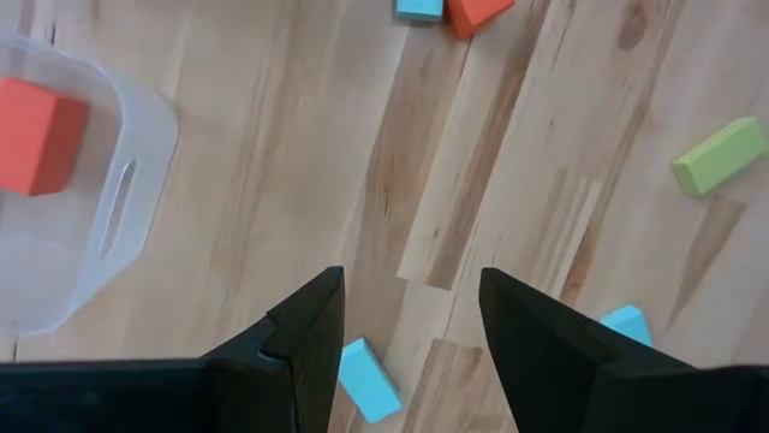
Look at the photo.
Q: To separate the red-orange block at [43, 116] from the gripper, is it good advice to move the red-orange block at [43, 116] toward the camera image's right?
A: No.
Q: If I put my fingers on the left side of the red-orange block at [43, 116], from the camera's view, are they between the red-orange block at [43, 116] and the yellow-green bar?
A: No.
Q: Which side, left or right, should the arm veer to deliberately nudge the yellow-green bar?
A: Right.
